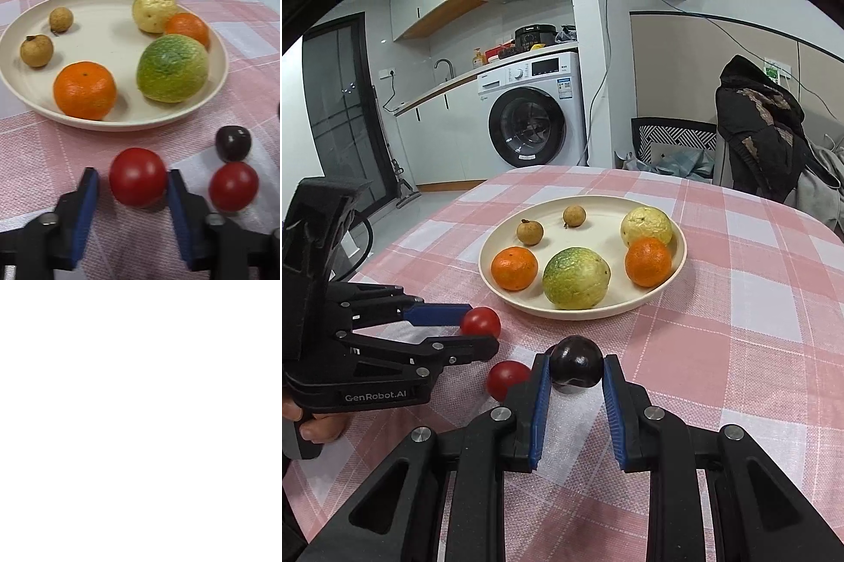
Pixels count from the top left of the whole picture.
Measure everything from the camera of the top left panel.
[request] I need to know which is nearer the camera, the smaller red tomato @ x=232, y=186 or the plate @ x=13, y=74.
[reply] the smaller red tomato
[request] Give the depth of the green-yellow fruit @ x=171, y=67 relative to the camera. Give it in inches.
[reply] approx. 5.5 in
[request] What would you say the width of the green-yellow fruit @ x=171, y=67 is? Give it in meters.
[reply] approx. 0.047 m
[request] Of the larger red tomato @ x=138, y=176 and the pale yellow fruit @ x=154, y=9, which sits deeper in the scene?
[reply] the pale yellow fruit
